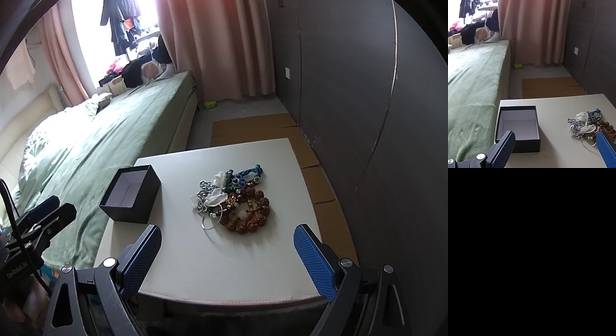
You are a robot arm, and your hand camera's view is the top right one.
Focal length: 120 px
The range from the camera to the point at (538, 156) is 9.7in.
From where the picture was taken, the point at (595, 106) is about 15.5in away.
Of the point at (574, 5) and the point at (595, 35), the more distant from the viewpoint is the point at (574, 5).
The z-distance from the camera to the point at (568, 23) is 59.4in.
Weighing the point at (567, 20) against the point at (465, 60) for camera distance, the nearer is the point at (465, 60).
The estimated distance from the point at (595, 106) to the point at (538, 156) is 11.1in.
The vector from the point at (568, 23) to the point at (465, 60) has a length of 54.7in.
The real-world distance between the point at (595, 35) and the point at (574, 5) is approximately 26.7in.
